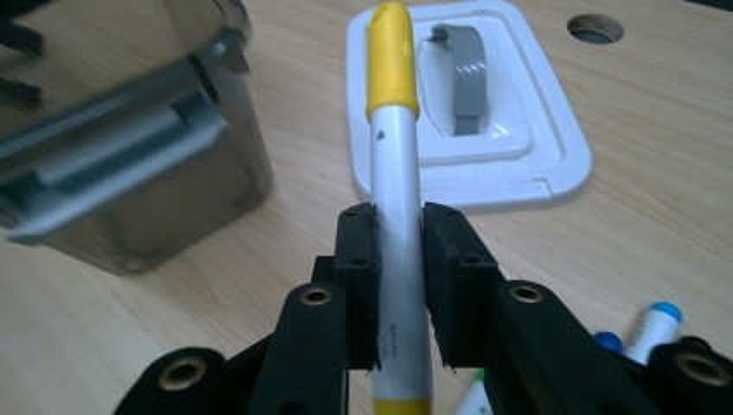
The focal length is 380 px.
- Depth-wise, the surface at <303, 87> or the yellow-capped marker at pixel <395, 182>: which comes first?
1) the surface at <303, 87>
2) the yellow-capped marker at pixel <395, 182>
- 2)
